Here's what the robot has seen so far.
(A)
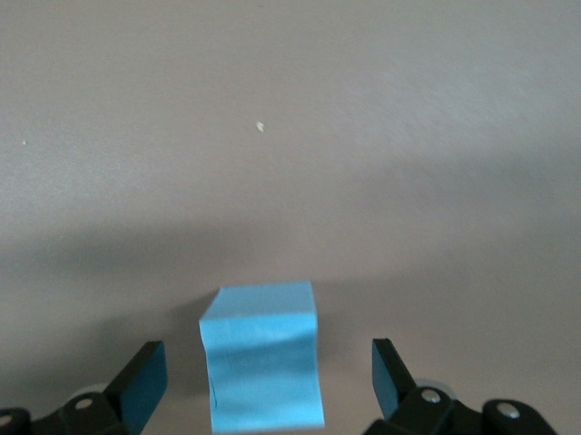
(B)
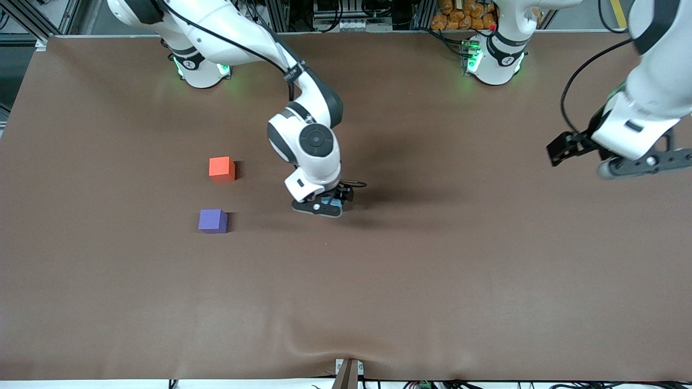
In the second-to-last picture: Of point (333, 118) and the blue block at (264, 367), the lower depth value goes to the blue block at (264, 367).
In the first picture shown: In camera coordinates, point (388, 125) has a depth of 220 millimetres.
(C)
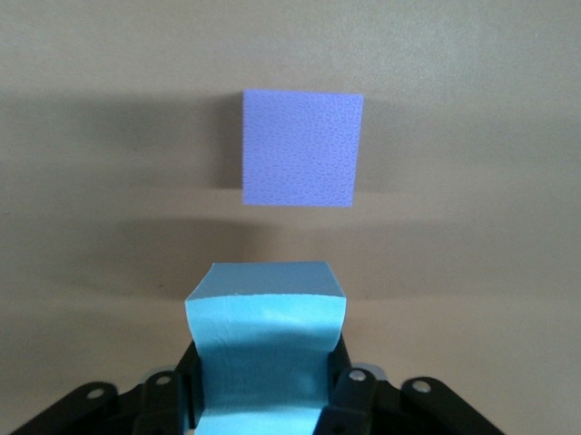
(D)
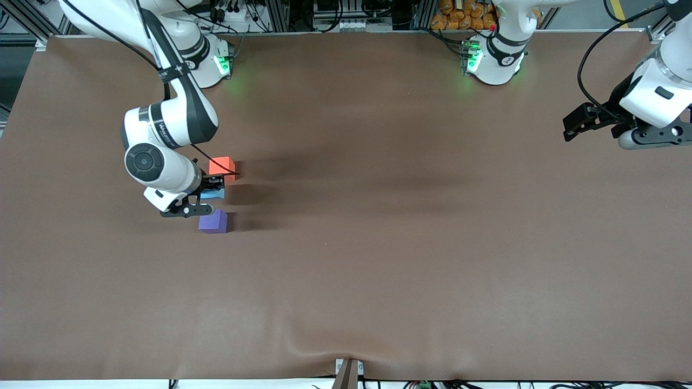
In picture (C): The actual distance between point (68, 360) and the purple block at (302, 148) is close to 270 millimetres.
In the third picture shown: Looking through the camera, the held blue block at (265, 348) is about 132 millimetres away.
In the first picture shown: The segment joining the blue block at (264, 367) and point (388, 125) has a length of 158 millimetres.
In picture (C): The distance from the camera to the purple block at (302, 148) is 177 millimetres.
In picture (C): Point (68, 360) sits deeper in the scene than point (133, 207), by 44 millimetres.
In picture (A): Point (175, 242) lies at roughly 223 millimetres from the camera.
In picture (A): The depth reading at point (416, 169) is 223 millimetres.
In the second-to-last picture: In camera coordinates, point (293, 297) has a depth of 129 millimetres.
